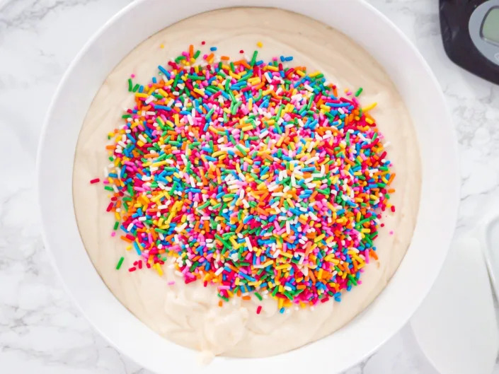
Quick check: the pile of sprinkles at pixel (250, 179) wider than 300 millimeters?
No.
The vanilla cake batter at pixel (194, 299): how wide?
~161 millimeters.
